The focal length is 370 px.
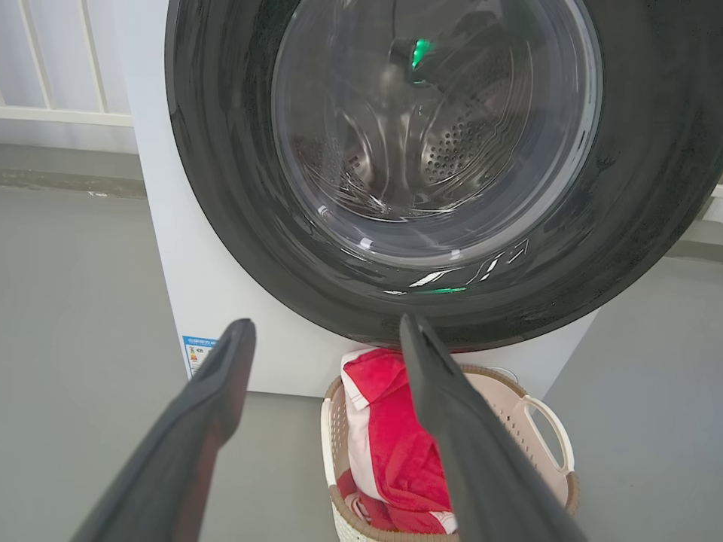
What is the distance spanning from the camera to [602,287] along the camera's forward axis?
14.88 inches

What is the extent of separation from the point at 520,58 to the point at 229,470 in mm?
600

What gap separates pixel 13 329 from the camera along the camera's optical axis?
2.090ft

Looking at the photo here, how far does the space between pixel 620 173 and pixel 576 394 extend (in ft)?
1.648

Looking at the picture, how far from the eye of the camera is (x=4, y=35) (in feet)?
2.874

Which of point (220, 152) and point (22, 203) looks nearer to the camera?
point (220, 152)

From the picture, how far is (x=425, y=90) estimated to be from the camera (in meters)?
0.366

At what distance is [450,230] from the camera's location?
1.437ft

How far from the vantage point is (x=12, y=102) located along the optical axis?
986mm

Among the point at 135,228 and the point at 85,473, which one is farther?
the point at 135,228

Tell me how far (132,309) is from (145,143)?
1.623 ft

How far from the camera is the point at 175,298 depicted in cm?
47.3

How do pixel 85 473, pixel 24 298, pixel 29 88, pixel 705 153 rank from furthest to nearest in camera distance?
pixel 29 88 > pixel 24 298 > pixel 85 473 > pixel 705 153

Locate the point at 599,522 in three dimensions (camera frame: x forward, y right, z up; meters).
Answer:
(0.508, 0.321, -0.339)

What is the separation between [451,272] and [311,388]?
0.999ft

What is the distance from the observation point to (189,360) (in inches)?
21.61

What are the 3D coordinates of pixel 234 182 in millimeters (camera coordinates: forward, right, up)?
(361, -128, 89)

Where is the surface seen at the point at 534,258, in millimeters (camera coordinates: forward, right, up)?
(401, 182, 13)

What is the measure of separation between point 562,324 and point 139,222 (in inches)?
41.43

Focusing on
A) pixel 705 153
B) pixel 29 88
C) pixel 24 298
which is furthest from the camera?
pixel 29 88

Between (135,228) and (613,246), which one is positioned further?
(135,228)

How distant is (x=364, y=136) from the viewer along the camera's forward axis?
39.6 centimetres

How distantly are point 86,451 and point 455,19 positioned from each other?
2.270ft
